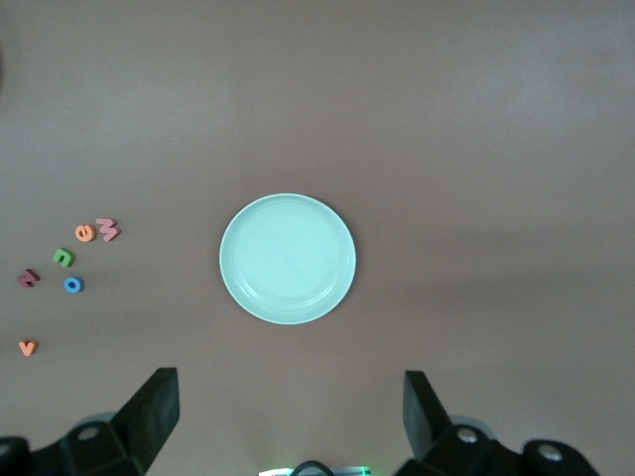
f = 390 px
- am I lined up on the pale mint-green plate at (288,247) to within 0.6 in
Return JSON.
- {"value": false}
